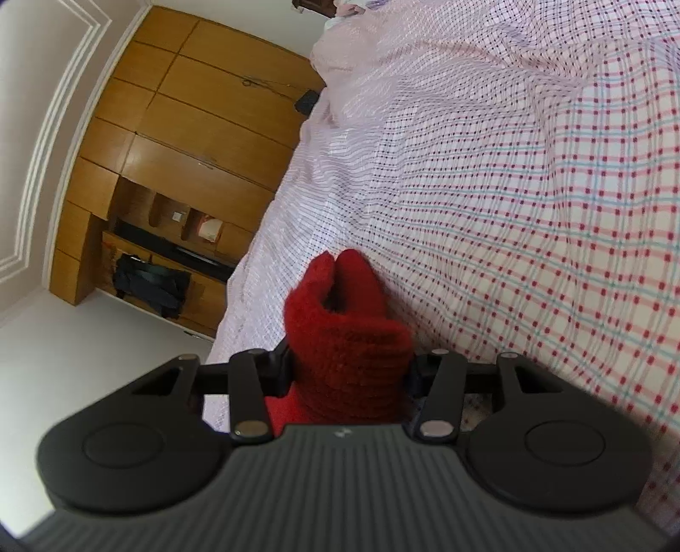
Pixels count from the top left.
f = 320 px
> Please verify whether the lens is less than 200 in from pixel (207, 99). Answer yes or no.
yes
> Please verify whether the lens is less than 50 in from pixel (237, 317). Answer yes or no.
yes
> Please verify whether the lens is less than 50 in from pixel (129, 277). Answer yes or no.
no
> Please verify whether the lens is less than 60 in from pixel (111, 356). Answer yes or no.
no
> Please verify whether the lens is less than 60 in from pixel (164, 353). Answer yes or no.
no
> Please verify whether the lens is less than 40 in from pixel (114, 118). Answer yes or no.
no
